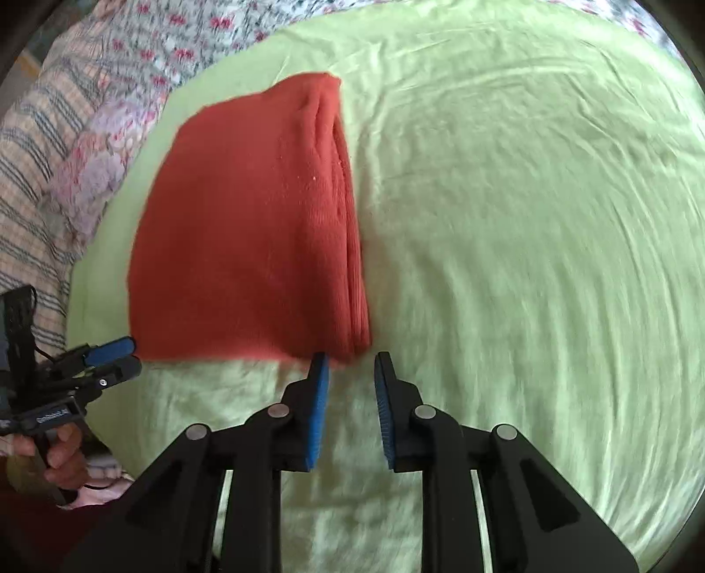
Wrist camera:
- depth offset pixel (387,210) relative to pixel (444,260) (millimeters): 35
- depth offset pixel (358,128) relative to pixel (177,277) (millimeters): 46
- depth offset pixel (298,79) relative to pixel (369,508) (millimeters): 112
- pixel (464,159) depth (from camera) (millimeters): 166
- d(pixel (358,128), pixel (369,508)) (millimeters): 292
